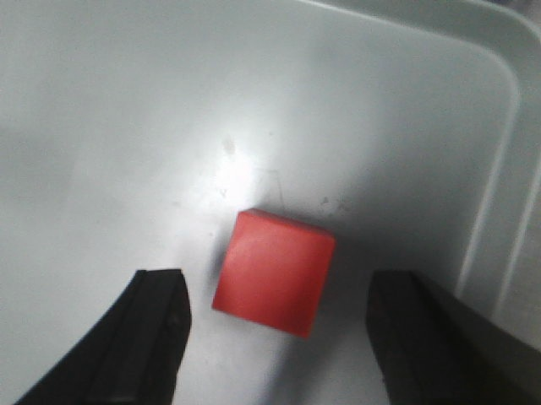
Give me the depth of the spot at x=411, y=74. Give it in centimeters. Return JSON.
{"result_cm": 17.5}
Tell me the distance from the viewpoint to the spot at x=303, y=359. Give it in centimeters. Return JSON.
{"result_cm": 17.6}
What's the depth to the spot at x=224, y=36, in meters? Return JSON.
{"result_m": 0.184}
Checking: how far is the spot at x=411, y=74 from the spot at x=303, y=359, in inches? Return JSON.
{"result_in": 5.0}
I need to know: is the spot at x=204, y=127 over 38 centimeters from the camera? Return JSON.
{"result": false}
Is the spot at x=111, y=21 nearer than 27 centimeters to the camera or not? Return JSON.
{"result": true}
